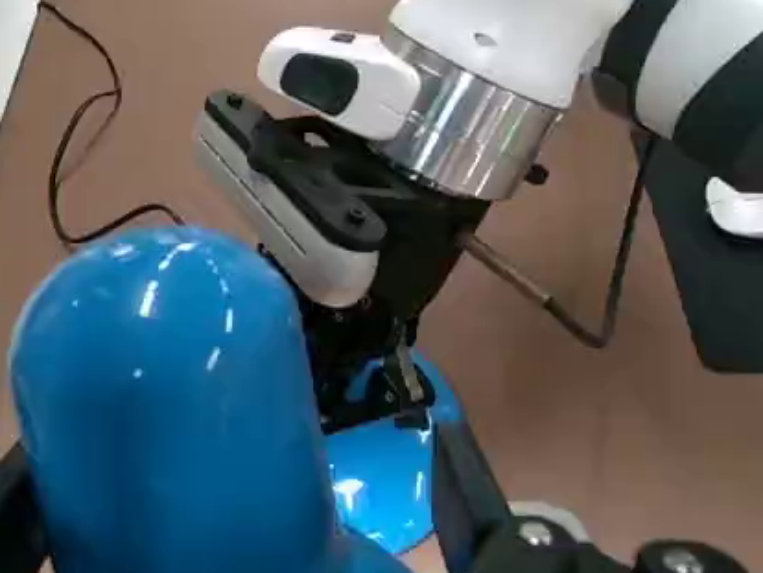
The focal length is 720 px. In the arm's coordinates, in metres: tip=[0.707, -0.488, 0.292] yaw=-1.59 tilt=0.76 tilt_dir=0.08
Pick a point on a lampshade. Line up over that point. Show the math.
Lampshade: pixel (172, 402)
Where the gripper would land: (256, 440)
Offset right in the image: about -0.005 m
Offset up in the image: about -0.011 m, after correcting for the viewing angle (in raw pixels, the point is above the landing spot)
Image right, in the arm's axes = (cos(yaw), sin(yaw)) = (cos(-1.59), sin(-1.59)) = (-0.019, -1.000)
Image up, in the arm's axes = (-sin(yaw), cos(yaw)) = (1.000, -0.019)
Move = offset right * image right + offset up * image up = -0.005 * (-0.019, -1.000) + (-0.011) * (1.000, -0.019) = (-0.011, 0.005) m
Goal = tip + move = (0.707, -0.488) + (-0.011, 0.005) = (0.696, -0.483) m
Length of the move = sqrt((-0.011)^2 + 0.005^2) = 0.012 m
Already lined up (within 0.02 m)? 0.012 < 0.02, so yes
